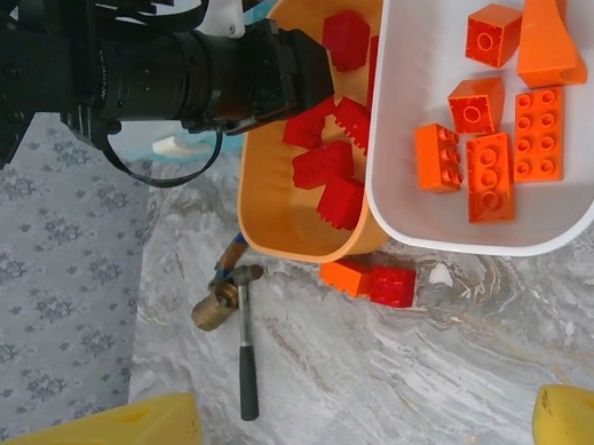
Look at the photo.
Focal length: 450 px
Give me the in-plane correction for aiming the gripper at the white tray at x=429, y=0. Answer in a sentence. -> The sideways and vertical offset from the gripper's axis to the white tray is 55 mm right and 95 mm up.
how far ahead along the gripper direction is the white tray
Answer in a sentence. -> The along-axis distance from the fingertips to the white tray works out to 332 mm.
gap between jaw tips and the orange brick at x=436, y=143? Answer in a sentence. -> The distance separating the orange brick at x=436, y=143 from the fingertips is 267 mm.
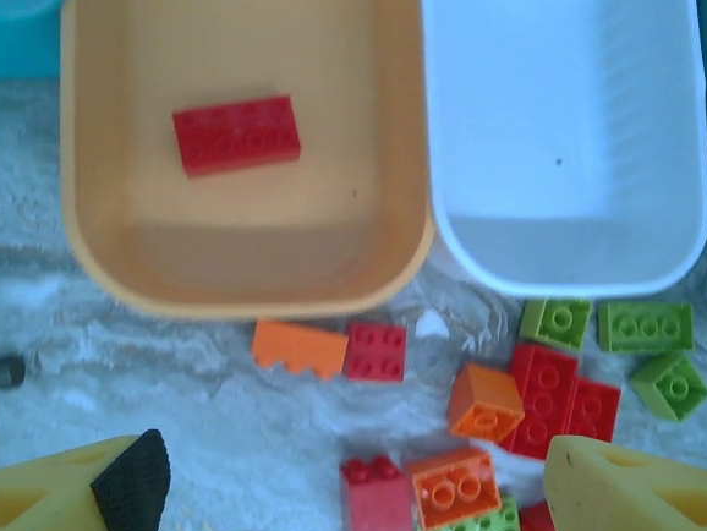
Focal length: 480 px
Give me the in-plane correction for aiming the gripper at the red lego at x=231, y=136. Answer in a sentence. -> The sideways and vertical offset from the gripper's axis to the red lego at x=231, y=136 is 64 mm left and 32 mm up.
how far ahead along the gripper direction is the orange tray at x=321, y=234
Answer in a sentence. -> The along-axis distance from the fingertips to the orange tray works out to 195 mm.
